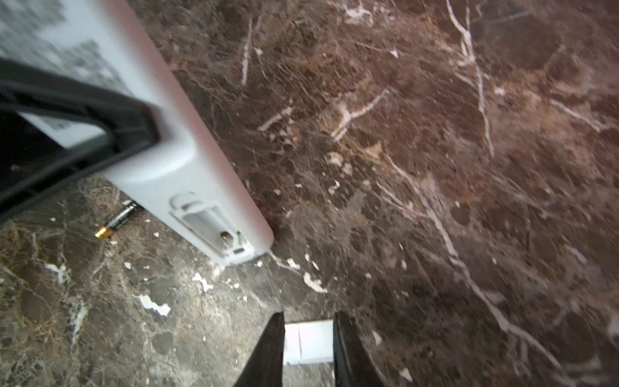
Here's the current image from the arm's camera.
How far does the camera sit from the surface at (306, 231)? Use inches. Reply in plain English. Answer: The z-distance from the camera to the surface at (306, 231) is 7.2 inches.
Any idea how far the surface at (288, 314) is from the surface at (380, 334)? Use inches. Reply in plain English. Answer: The distance separating the surface at (288, 314) and the surface at (380, 334) is roughly 2.7 inches.
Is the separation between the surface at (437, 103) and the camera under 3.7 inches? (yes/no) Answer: no
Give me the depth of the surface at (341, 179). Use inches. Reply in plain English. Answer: The surface at (341, 179) appears at a camera distance of 7.5 inches.
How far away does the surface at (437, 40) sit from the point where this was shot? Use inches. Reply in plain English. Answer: The surface at (437, 40) has a depth from the camera of 8.5 inches.
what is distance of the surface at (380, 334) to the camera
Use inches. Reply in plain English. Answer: Measured from the camera, the surface at (380, 334) is 6.3 inches away.
